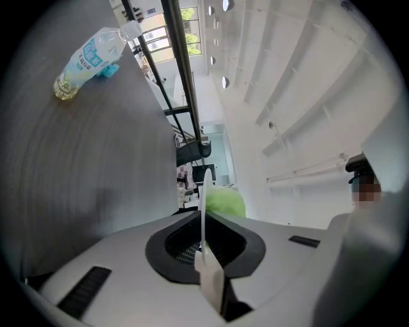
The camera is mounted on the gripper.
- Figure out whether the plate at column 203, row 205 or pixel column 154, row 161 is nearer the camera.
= plate at column 203, row 205
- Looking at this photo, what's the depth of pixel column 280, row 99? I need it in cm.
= 186
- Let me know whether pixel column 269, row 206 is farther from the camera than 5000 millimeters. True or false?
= false
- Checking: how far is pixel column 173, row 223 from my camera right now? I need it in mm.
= 75
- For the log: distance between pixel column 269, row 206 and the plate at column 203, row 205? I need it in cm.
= 402
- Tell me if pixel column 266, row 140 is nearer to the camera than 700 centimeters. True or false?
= true
